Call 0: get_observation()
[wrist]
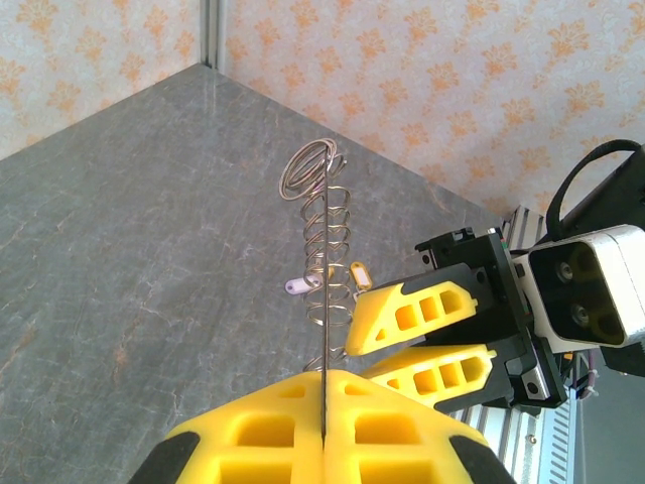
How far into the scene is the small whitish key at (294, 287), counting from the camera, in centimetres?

53.7

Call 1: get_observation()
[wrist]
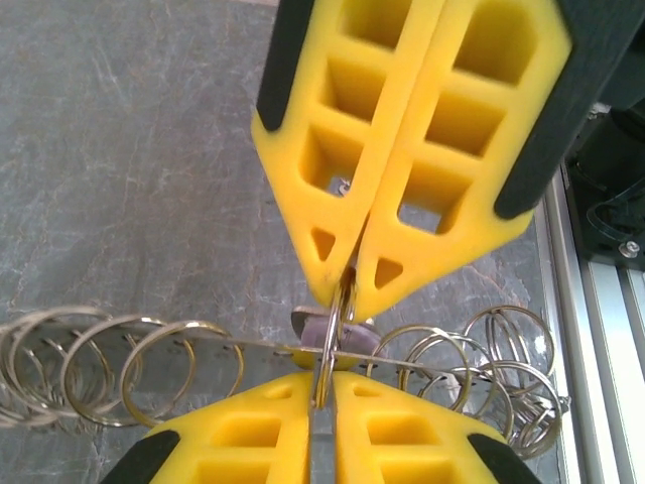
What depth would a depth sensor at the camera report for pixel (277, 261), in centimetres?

31.5

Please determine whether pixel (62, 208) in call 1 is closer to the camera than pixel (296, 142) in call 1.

No.

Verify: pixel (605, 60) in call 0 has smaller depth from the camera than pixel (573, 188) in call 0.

Yes.

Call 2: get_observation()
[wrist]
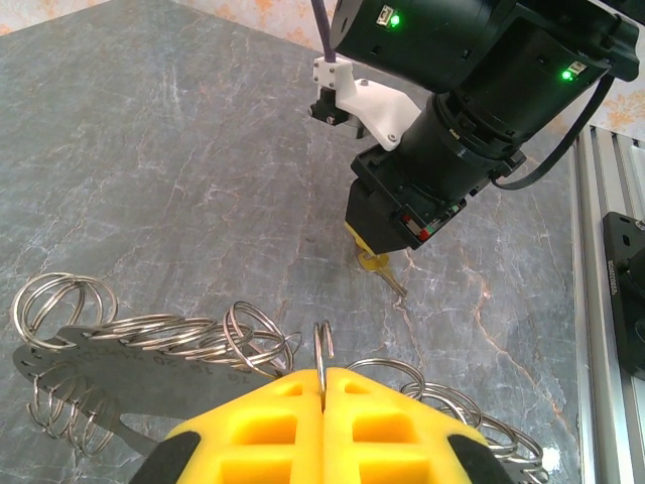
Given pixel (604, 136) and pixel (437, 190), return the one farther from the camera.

pixel (604, 136)

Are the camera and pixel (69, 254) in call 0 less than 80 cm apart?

Yes.

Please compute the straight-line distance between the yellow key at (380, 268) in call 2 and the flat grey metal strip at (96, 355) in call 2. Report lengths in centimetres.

22.0

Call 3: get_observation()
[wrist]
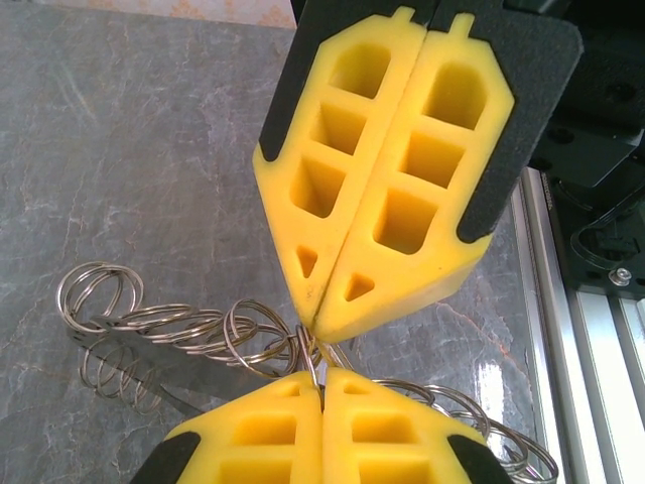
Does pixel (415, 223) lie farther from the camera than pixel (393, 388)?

No.

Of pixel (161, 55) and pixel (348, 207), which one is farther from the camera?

pixel (161, 55)

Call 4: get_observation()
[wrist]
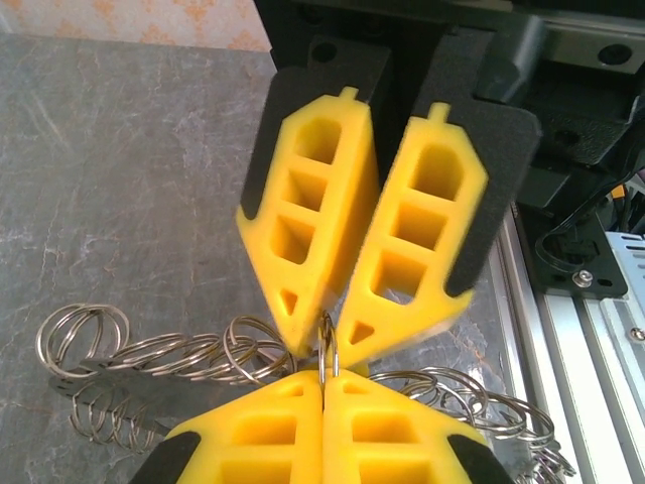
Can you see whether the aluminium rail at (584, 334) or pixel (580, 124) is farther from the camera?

aluminium rail at (584, 334)

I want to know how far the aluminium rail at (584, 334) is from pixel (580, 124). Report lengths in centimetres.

24.6

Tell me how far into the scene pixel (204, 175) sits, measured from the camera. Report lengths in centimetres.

38.6

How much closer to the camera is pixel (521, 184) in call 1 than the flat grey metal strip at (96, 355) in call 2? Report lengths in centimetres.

7.7

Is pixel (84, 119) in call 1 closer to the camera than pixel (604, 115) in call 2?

Yes.

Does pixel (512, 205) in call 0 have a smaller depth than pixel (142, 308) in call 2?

No.

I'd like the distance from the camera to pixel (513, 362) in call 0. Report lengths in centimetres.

19.2

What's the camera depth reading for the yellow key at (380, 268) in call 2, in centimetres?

31.7

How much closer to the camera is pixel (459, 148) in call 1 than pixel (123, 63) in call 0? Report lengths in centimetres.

62.1

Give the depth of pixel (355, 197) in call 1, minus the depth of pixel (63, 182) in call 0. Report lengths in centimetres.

-49.5

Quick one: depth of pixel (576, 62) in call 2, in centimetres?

16.3

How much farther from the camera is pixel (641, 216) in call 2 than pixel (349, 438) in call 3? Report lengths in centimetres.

38.2

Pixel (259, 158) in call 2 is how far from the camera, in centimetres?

40.5

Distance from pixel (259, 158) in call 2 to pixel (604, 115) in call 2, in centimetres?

50.3

